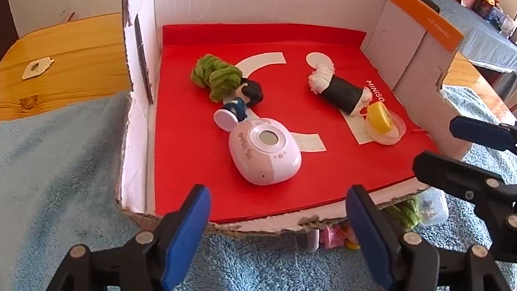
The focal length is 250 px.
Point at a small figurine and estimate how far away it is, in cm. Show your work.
Location: (249, 94)
Opposite edges: (220, 128), (257, 82)
Apparent size = √((257 − 220)² + (128 − 82)²) = 59 px
Actual size ≈ 5.0 cm
Depth = focal length × actual size ÷ apparent size = 250 × 5.0 ÷ 59 = 21.2 cm
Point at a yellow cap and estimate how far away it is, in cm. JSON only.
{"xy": [378, 116], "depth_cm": 20.8}
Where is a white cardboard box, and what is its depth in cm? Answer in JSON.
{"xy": [410, 45], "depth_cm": 25.0}
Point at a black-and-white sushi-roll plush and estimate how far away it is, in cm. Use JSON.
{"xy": [351, 98], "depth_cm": 23.1}
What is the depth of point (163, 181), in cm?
15.6
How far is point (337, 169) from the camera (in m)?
0.192
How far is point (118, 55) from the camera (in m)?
0.246
